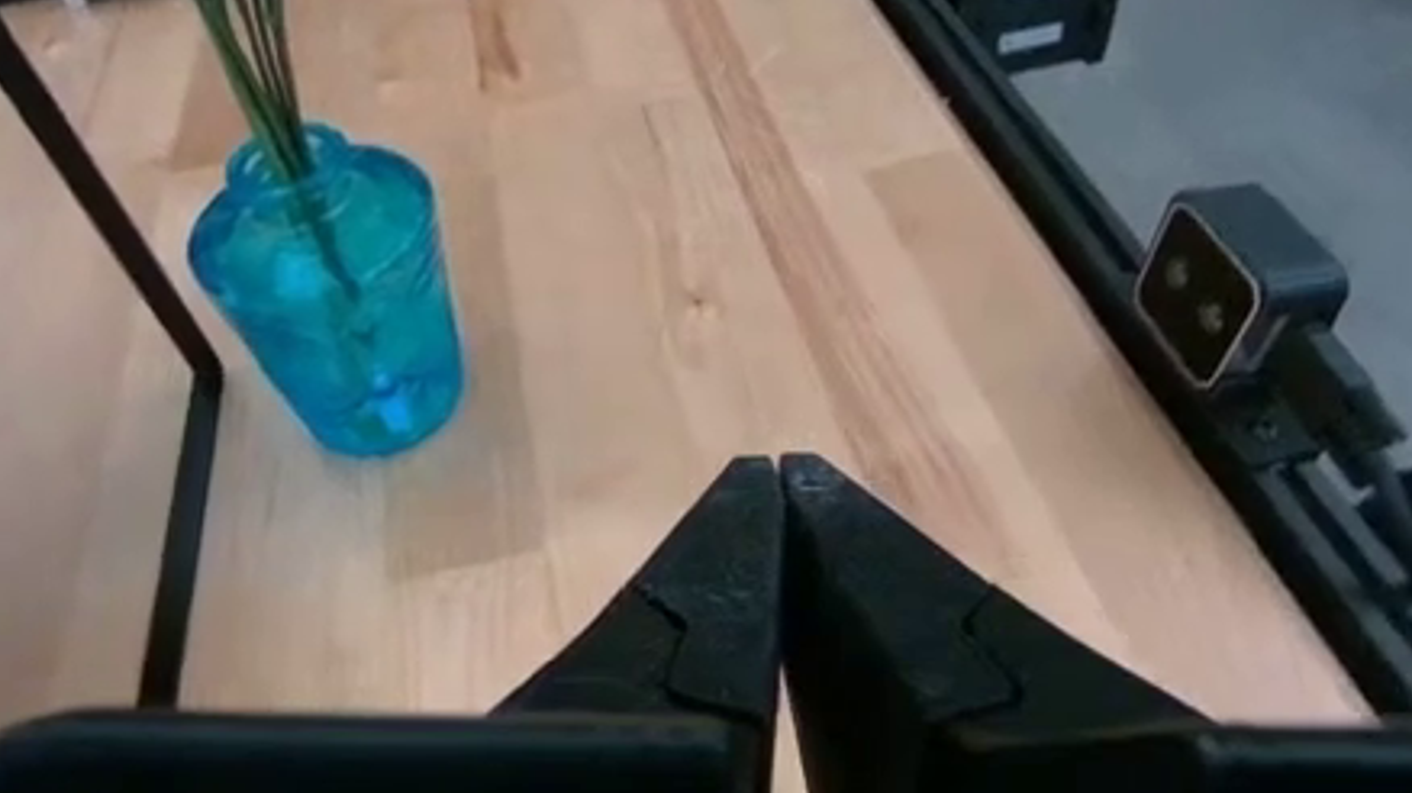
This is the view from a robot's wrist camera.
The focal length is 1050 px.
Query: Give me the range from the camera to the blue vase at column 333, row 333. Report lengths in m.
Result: About 0.295 meters
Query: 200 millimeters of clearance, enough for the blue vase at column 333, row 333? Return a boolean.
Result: True
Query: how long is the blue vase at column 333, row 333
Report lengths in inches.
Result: About 4.2 inches
